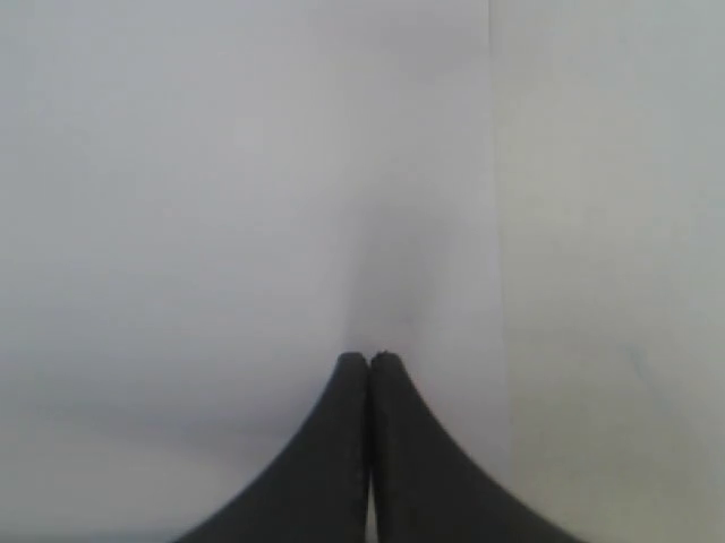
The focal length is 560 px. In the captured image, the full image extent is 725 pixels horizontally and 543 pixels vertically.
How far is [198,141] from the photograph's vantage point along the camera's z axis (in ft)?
0.43

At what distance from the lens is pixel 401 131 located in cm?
13.5

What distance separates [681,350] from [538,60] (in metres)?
0.08

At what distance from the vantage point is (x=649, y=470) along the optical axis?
0.13 meters

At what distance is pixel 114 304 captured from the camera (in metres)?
0.13

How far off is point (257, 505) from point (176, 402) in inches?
2.69

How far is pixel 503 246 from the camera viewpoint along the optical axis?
0.440ft

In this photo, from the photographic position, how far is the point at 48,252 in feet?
0.42

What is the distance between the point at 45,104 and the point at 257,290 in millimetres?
65

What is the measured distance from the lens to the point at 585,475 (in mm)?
131

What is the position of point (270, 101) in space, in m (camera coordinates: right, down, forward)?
(-0.022, -0.035, 0.134)

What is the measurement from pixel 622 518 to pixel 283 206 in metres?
0.11

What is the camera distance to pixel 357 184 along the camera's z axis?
133 millimetres

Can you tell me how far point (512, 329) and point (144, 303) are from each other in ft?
0.28

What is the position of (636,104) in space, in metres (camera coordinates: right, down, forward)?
(0.067, -0.035, 0.138)

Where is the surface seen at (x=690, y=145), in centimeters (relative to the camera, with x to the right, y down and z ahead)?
(8.1, -2.5, 13.8)

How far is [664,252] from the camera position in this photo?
0.14 m

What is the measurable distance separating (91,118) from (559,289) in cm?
11.7
